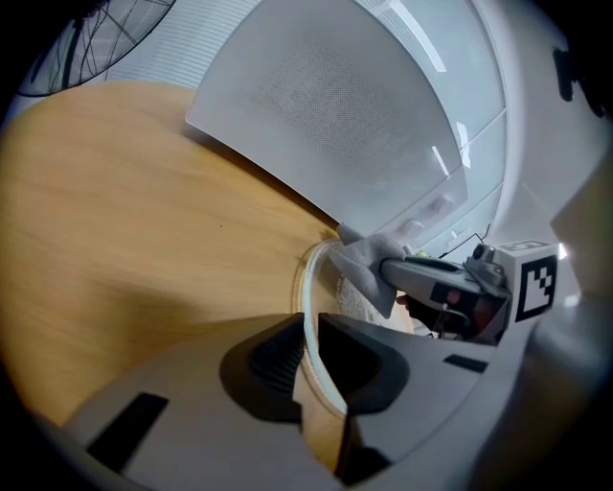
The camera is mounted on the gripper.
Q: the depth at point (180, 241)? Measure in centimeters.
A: Point (180, 241) has a depth from the camera of 8.8 cm.
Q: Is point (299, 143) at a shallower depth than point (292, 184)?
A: yep
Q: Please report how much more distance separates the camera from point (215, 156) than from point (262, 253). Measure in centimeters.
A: Along the optical axis, point (215, 156) is offset behind point (262, 253) by 2.3 cm.
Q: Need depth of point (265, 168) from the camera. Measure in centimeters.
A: The distance between the camera and point (265, 168) comes out to 18.3 cm.
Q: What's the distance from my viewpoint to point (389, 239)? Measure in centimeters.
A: Seen from the camera, point (389, 239) lies at a depth of 15.9 cm.
